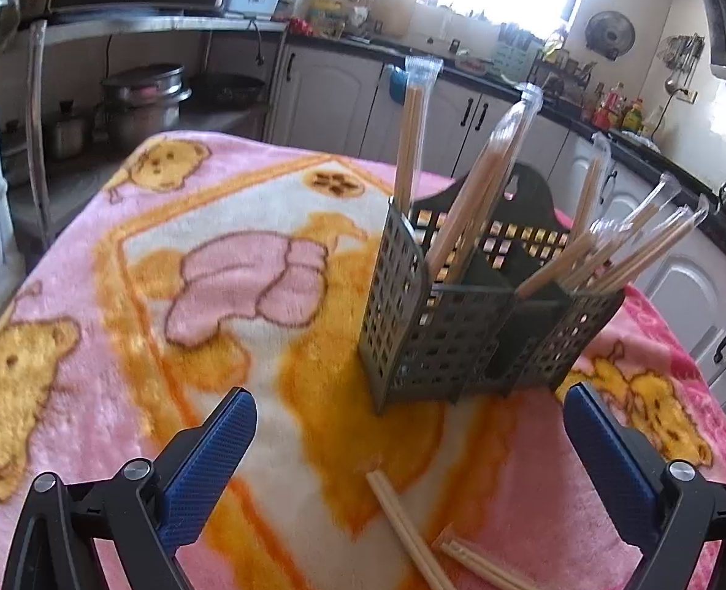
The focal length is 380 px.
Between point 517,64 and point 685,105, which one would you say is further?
point 517,64

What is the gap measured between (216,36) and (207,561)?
177.7 cm

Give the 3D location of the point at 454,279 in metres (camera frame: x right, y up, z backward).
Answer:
(0.063, 0.010, -0.254)

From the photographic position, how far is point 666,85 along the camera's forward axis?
1237 millimetres

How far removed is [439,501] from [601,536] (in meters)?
0.127

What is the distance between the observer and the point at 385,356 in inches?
9.43

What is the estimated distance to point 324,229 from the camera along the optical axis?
0.416 metres

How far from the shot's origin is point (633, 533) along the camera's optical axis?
56 mm

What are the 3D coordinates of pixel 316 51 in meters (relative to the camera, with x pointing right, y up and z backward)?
(-0.212, 0.977, -1.292)

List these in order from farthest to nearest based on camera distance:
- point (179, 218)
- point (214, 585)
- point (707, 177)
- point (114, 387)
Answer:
point (707, 177) → point (179, 218) → point (114, 387) → point (214, 585)

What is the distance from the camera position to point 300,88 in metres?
1.395

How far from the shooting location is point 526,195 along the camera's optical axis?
0.815 ft

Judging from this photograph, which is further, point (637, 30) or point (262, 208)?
point (637, 30)

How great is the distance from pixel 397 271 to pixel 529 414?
164 millimetres

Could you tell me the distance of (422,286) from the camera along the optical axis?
0.185m

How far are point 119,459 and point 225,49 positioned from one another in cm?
168.1

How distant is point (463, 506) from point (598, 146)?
29.1 cm

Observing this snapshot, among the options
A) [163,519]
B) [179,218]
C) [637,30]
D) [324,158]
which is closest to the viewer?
[163,519]

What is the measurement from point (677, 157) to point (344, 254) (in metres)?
1.756

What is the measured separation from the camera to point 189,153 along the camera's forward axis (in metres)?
0.497

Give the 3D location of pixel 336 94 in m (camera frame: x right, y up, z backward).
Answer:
(-0.126, 0.815, -1.393)

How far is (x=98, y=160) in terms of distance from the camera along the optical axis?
71.8 cm

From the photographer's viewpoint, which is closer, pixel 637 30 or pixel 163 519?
pixel 163 519
